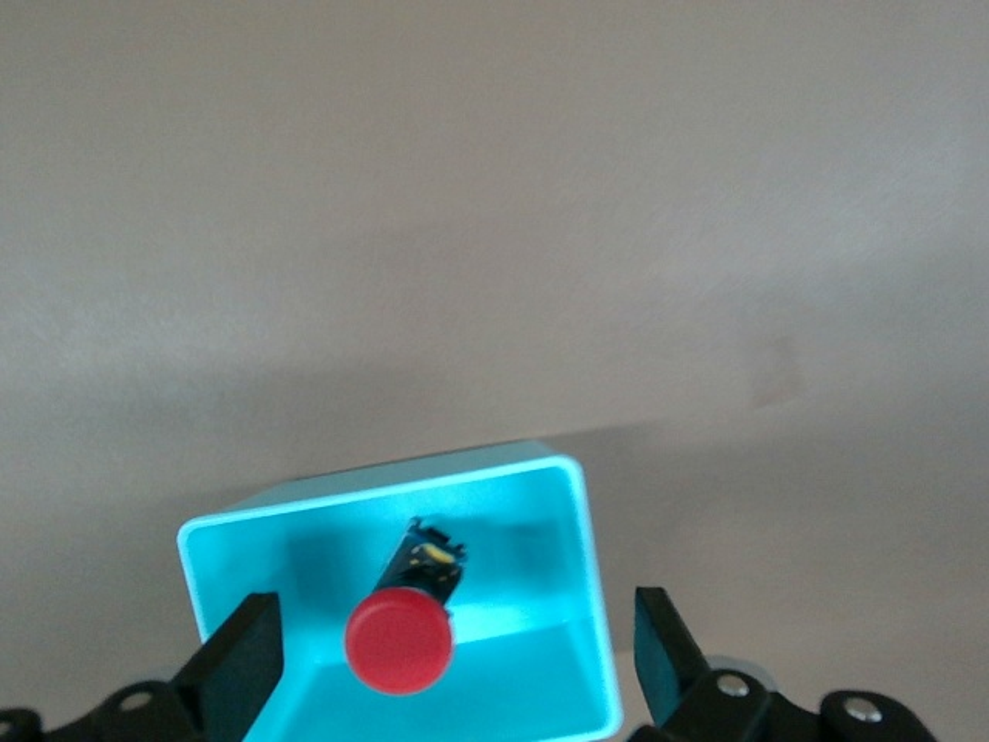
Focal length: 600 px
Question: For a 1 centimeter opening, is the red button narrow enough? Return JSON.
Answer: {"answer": false}

